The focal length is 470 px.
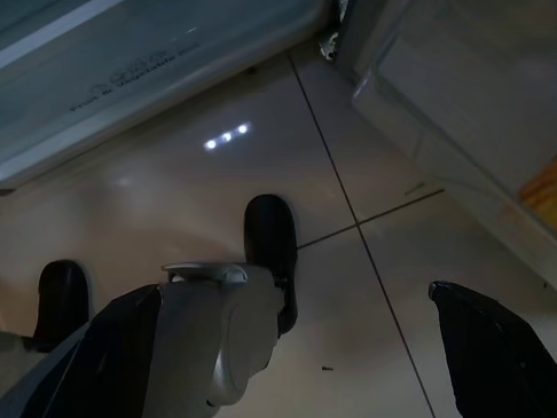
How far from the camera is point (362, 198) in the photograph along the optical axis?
63.8 cm

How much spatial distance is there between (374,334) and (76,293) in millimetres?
425

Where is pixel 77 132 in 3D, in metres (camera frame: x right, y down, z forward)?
(-0.257, -0.099, 0.578)

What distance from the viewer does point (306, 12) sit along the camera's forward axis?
0.538 meters

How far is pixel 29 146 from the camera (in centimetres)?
56.8

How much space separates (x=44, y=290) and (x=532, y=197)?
0.618 metres

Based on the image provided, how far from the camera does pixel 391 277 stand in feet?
2.109

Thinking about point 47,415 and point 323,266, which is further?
point 323,266

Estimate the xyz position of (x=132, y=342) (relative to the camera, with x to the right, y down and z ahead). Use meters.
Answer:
(-0.029, 0.026, 0.089)

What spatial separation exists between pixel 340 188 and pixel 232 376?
0.386 meters

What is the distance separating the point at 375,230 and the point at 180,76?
327 millimetres

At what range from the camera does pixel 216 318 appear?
276 millimetres

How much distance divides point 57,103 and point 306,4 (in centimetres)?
30.0

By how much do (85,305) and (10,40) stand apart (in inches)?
15.80

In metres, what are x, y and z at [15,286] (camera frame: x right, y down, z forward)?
(-0.385, 0.114, 0.655)

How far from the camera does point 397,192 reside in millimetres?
637

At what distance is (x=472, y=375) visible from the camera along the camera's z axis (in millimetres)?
94

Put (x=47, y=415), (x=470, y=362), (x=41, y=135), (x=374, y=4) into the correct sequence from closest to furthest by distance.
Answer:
1. (x=47, y=415)
2. (x=470, y=362)
3. (x=374, y=4)
4. (x=41, y=135)

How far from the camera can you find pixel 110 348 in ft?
0.261

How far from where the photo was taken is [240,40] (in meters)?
0.545

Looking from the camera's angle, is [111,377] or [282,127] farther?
[282,127]

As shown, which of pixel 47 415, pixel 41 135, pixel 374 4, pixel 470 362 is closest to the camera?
pixel 47 415

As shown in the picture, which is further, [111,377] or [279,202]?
[279,202]
